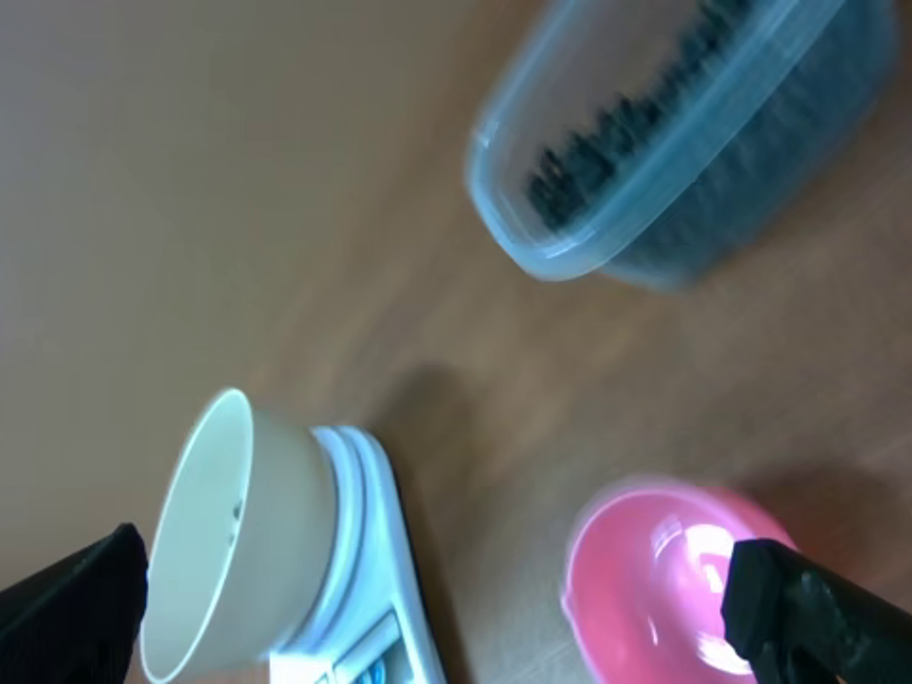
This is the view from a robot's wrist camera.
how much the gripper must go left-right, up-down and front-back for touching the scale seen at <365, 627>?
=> I'd say 4.3 cm left, 19.8 cm down and 15.7 cm forward.
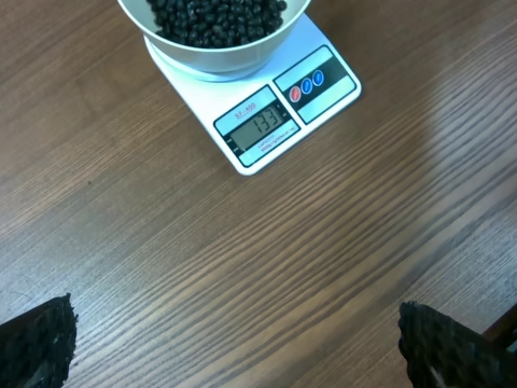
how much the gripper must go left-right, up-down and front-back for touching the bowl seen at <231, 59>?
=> I'd say 1.2 cm left, 4.7 cm up and 22.2 cm forward.
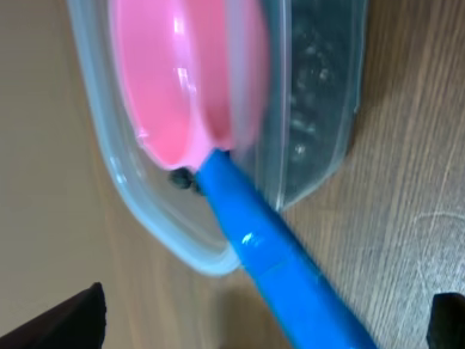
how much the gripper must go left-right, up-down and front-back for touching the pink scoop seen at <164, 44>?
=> I'd say 4.4 cm left, 5.2 cm up and 8.7 cm forward.
